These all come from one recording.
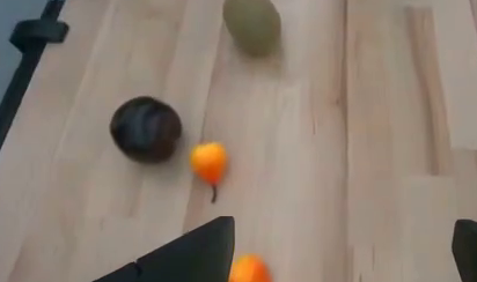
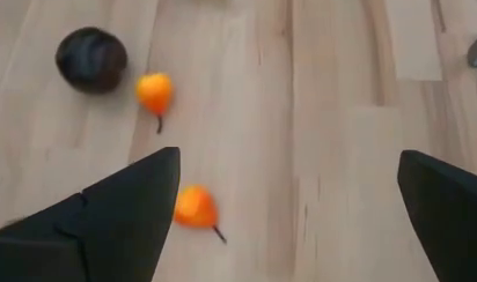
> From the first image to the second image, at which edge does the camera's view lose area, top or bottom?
top
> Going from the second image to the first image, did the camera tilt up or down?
up
